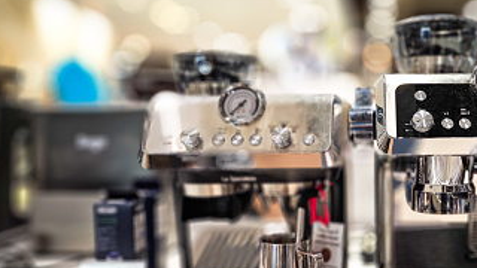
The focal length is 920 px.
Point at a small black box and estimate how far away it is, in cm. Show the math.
Pixel: (119, 228)
Edges: (117, 198), (122, 258)
Apparent size = sqrt((122 - 117)^2 + (258 - 198)^2) = 60 px
Physical size ≈ 9.5 cm
Distance = focal length * physical size / apparent size = 920 * 9.5 / 60 = 145.7 cm
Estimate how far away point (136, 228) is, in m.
1.47
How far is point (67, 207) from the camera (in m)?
1.92
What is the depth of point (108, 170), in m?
1.93
